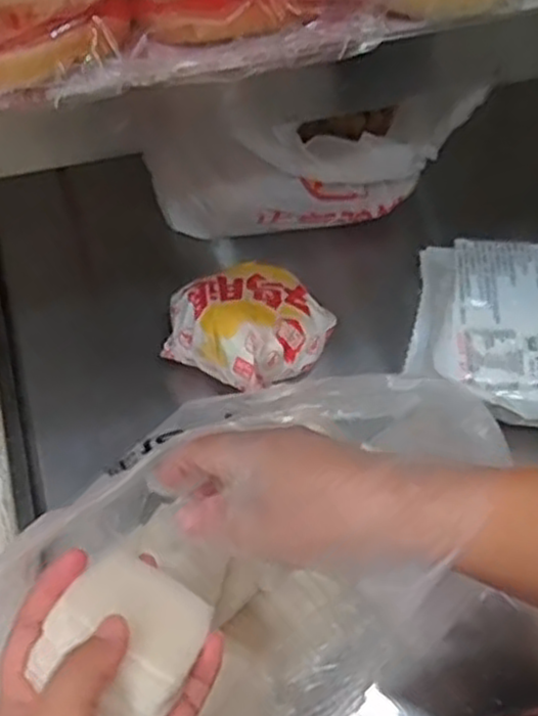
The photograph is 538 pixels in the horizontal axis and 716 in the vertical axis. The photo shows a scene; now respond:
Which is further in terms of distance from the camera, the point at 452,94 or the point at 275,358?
the point at 452,94

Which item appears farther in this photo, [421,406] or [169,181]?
[169,181]

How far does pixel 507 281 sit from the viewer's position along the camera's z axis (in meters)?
0.552

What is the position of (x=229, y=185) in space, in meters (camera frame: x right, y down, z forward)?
(-0.031, -0.136, 0.615)

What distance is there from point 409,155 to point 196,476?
1.051 ft

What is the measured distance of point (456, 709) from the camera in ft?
1.606

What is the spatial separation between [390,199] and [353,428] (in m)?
0.325

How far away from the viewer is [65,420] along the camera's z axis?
23.51 inches

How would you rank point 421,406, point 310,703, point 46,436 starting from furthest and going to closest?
point 46,436
point 310,703
point 421,406

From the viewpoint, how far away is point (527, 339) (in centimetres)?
53.5

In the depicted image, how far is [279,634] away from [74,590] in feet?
0.578

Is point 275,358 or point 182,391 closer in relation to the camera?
point 275,358

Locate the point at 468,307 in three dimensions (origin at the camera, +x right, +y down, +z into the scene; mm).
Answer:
(139, -35, 543)

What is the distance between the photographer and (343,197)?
629 millimetres

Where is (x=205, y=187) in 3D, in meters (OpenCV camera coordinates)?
(-0.051, -0.136, 0.622)

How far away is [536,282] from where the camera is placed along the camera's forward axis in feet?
1.802

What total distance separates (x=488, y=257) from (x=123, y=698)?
0.397 metres

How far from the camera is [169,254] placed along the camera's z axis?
2.310 ft

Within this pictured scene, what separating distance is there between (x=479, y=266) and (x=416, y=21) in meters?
0.225

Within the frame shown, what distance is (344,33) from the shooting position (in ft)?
1.104

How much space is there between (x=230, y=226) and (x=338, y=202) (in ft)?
0.293

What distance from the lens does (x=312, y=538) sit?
33.5cm

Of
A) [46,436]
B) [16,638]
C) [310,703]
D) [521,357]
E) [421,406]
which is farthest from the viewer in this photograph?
[46,436]
